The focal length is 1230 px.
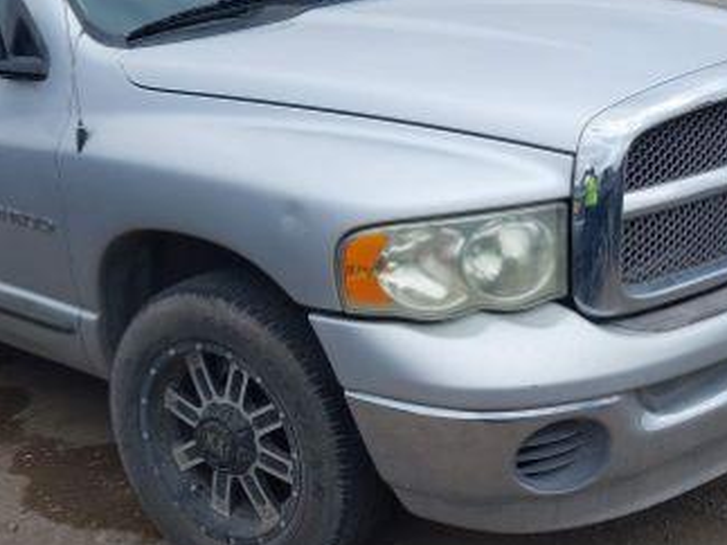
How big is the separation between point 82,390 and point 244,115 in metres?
2.10

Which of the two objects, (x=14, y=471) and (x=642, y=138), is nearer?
(x=642, y=138)

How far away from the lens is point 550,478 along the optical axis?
2680 millimetres

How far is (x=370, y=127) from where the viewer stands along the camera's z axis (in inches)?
108

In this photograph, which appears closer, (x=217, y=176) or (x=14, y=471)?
(x=217, y=176)

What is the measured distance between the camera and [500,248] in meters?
2.57

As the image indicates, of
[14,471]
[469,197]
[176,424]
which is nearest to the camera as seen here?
[469,197]

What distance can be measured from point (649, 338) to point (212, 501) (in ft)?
4.03

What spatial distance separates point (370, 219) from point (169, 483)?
1.09 m

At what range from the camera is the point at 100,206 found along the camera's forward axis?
3.16 meters

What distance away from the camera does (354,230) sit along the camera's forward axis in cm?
258

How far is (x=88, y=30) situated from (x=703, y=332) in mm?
1778

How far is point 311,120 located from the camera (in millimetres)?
2807

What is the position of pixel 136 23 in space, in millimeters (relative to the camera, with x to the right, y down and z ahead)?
(-629, -689, 3371)

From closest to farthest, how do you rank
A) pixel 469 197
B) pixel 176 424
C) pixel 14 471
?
pixel 469 197 → pixel 176 424 → pixel 14 471

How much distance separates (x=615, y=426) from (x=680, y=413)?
0.18 meters

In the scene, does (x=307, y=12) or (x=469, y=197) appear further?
(x=307, y=12)

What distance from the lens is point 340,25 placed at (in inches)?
130

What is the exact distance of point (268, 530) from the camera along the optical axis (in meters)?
3.04

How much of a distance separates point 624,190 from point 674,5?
117 cm

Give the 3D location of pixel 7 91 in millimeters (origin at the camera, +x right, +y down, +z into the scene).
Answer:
(-1015, -517, 3457)

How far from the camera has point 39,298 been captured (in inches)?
140

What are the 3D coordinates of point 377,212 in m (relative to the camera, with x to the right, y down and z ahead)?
(0.03, -0.12, 2.55)
